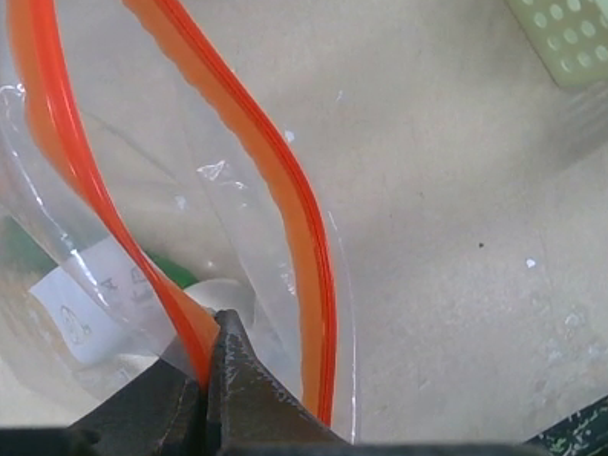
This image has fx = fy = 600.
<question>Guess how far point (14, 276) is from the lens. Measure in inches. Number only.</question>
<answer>11.8</answer>
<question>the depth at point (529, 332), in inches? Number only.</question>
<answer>14.7</answer>
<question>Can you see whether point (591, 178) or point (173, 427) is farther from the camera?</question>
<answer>point (591, 178)</answer>
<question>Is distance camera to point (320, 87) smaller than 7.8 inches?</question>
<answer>nope</answer>
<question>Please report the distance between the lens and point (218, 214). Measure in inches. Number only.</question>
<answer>13.3</answer>
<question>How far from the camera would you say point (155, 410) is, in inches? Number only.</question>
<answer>3.3</answer>
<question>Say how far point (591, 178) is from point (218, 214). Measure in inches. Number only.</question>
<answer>8.9</answer>
